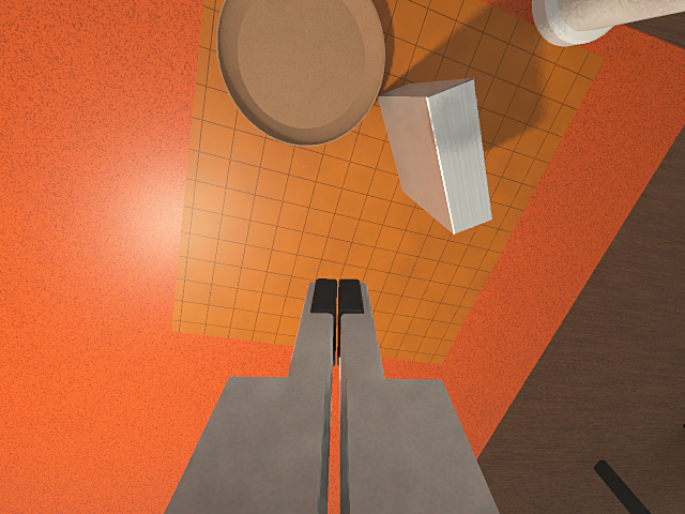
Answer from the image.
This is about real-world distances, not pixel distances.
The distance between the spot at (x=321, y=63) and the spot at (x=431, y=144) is 143 mm.
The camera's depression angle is 62 degrees.
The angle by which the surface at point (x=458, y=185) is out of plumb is 90 degrees.
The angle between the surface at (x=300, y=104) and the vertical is 90 degrees.
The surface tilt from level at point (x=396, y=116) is 90 degrees.
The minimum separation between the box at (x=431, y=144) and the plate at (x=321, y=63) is 4 mm.
